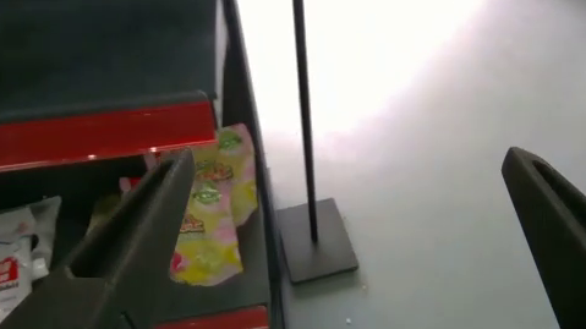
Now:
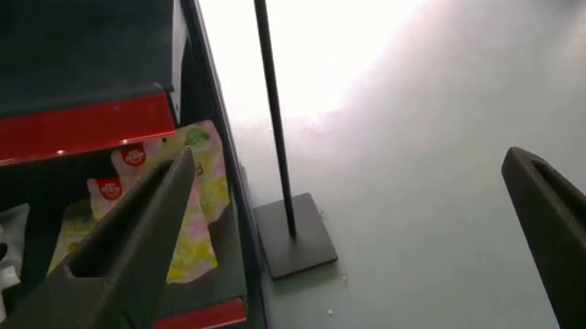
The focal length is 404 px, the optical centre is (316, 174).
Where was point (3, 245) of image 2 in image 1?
[34, 236]
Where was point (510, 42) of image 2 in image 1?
[546, 53]
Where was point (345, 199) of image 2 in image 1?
[368, 207]
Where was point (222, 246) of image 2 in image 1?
[247, 251]
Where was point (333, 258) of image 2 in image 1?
[354, 266]
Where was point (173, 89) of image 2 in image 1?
[216, 97]
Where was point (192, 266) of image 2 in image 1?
[218, 269]
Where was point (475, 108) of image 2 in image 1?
[506, 120]
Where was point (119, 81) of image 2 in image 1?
[163, 86]
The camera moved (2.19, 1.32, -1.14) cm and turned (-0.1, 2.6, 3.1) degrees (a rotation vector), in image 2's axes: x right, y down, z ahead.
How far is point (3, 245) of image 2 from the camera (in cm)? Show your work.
In image 1: (34, 236)
Lens distortion: small
Corrected for the turn = (34, 236) rotated by (0.1, -2.6, -3.1) degrees = (10, 254)
Parallax in y = 254 - 245 = 9 px, too small to triangulate
Estimated depth ≈ 70.1 cm
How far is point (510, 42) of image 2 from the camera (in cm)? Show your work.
In image 1: (546, 53)
Lens distortion: small
Corrected for the turn = (546, 53) rotated by (0.1, -2.6, -3.1) degrees = (516, 44)
Parallax in x = 516 - 510 = 6 px, too small to triangulate
Estimated depth ≈ 218.4 cm
